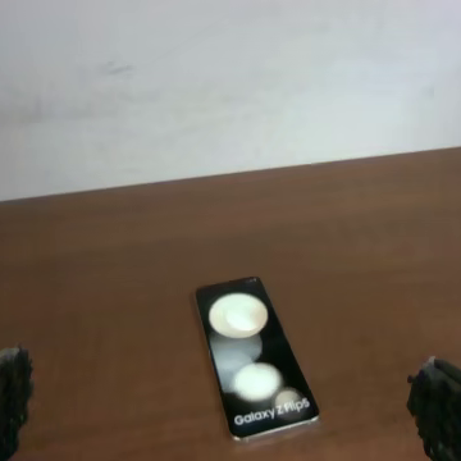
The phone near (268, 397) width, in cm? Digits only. 6.8
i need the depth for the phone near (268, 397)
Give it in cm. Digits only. 32.7
